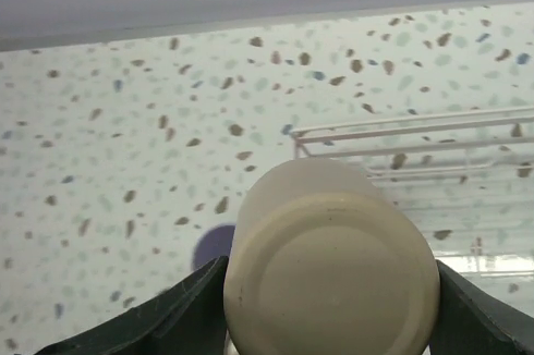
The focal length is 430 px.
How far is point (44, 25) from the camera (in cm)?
66.2
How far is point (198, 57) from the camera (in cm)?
59.7
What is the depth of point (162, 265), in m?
0.552
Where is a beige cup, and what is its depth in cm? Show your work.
Location: (331, 283)
Edges: (230, 262), (437, 304)
Apparent span = sqrt((437 - 230)^2 + (304 - 262)^2) = 211 px
True span ≈ 6.0 cm
Depth = focal length * true span / apparent span = 430 * 6.0 / 211 = 12.2 cm
